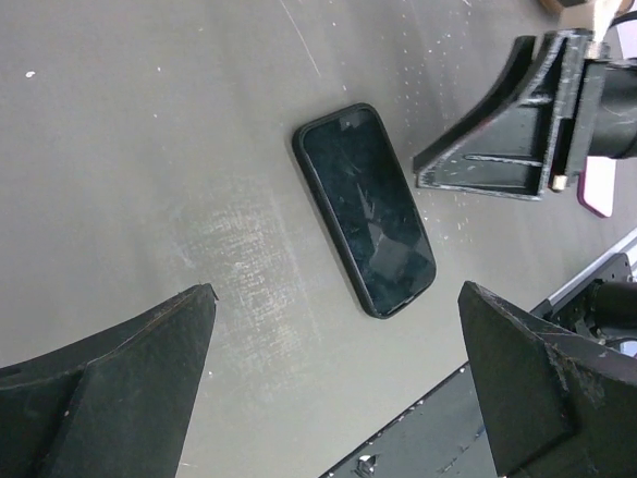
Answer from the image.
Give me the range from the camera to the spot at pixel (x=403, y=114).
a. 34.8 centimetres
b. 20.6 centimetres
a
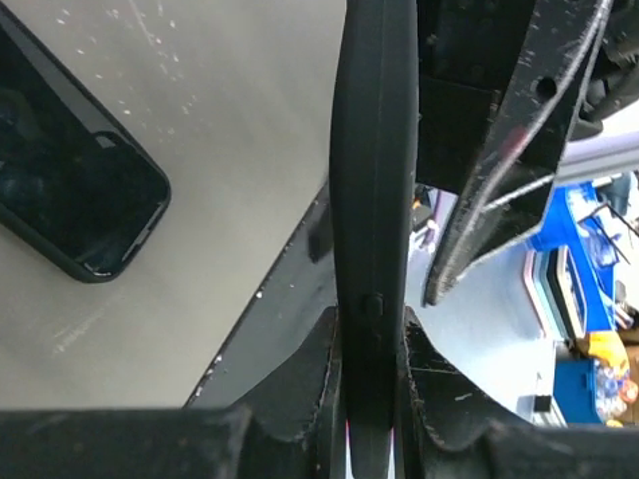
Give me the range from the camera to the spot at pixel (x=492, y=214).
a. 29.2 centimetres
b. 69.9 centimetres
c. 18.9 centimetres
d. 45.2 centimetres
c
